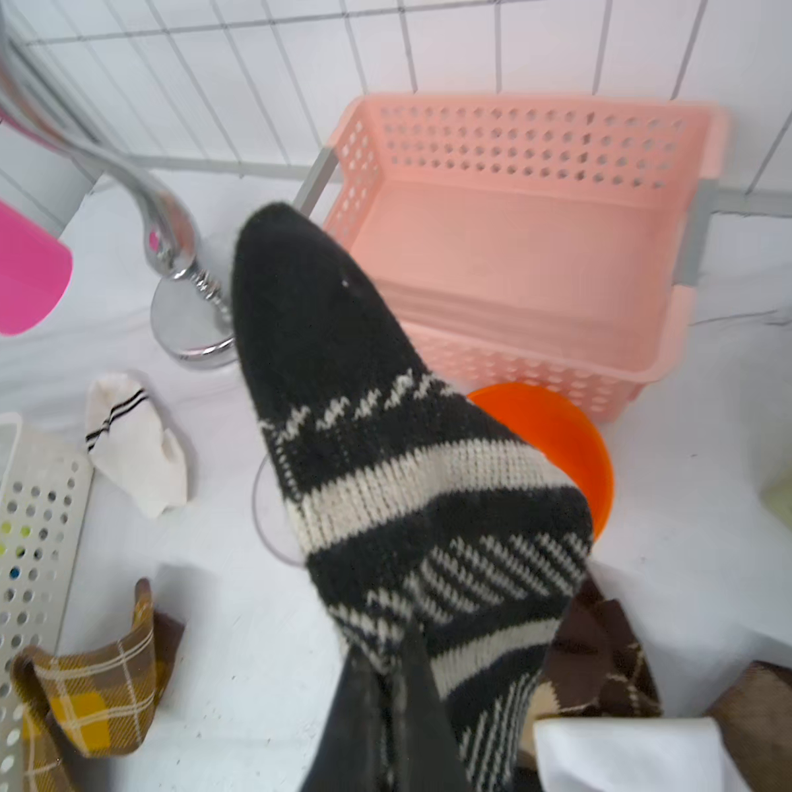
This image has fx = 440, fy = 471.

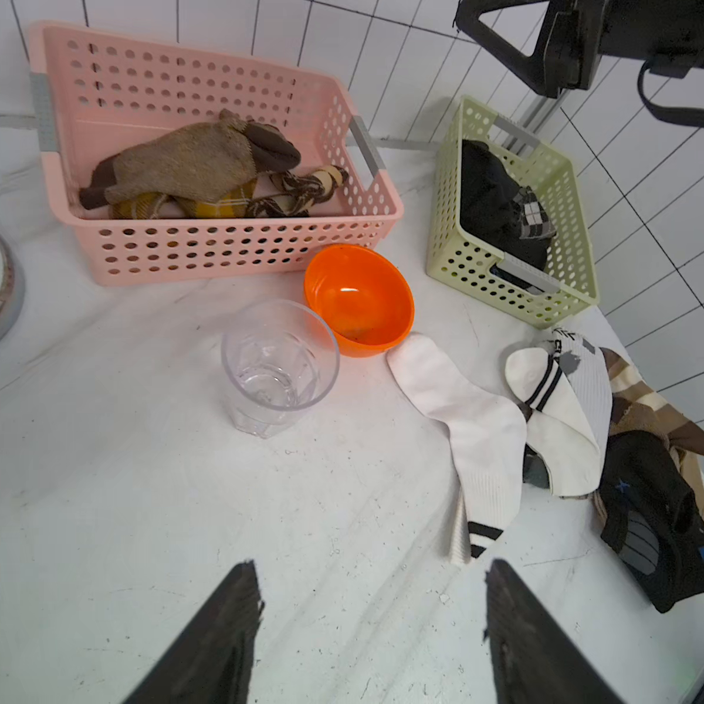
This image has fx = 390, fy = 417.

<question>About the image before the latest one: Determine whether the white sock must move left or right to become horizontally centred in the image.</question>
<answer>right</answer>
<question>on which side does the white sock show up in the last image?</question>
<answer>right</answer>
